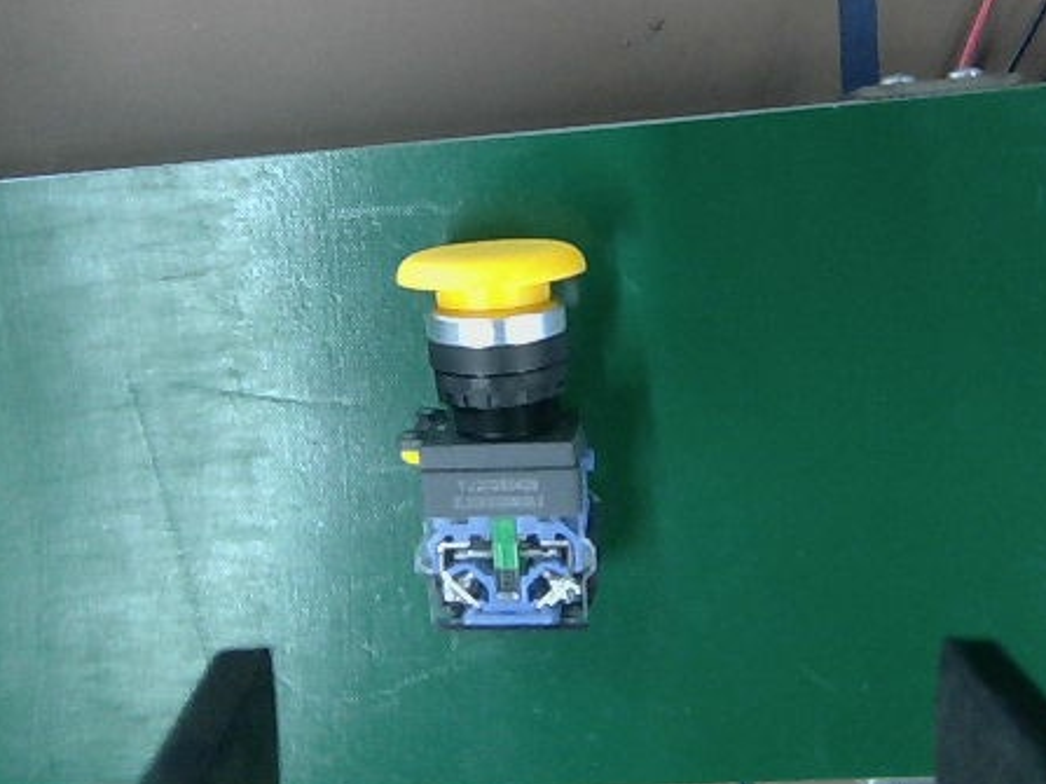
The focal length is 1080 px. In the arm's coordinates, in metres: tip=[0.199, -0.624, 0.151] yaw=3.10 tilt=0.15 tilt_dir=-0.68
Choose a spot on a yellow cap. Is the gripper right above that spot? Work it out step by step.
Yellow cap: pixel (506, 274)
Going straight down, the gripper lands at: (621, 531)
Gap right in the picture ≈ -0.020 m
Gap up in the picture ≈ 0.059 m
Picture right, in the arm's axes = (cos(yaw), sin(yaw)) = (cos(3.10), sin(3.10)) = (-0.999, 0.042)
Picture up, in the arm's axes = (-sin(yaw), cos(yaw)) = (-0.042, -0.999)
Move = gap right · picture right + gap up · picture up = -0.020 · (-0.999, 0.042) + 0.059 · (-0.042, -0.999) = (0.018, -0.060) m
New position = tip + move = (0.199, -0.624) + (0.018, -0.060) = (0.217, -0.684) m
Distance to move = √(0.018² + (-0.060)²) = 0.063 m
Lined up (within 0.02 m)? 0.063 ≥ 0.02, so no
